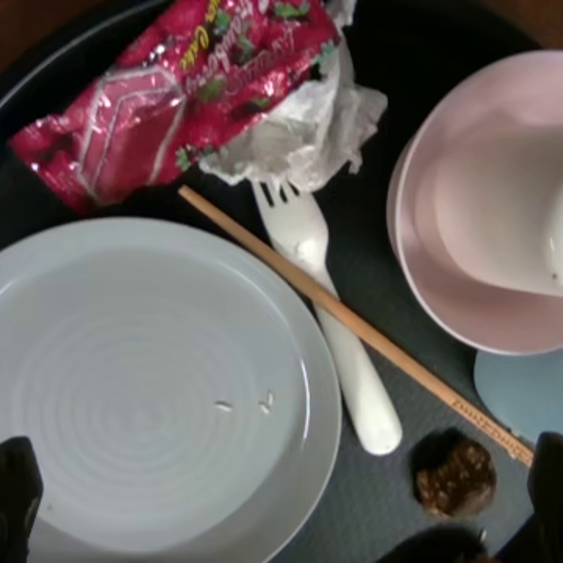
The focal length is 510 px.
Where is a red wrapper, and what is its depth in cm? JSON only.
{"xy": [180, 94], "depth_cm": 20.3}
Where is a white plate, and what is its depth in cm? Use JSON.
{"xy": [124, 408], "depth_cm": 24.1}
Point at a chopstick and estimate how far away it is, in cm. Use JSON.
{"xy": [413, 368], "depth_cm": 25.3}
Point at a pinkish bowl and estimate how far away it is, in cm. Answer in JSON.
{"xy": [460, 297], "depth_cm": 21.4}
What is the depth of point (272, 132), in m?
0.21
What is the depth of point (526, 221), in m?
0.17
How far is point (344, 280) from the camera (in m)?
0.25
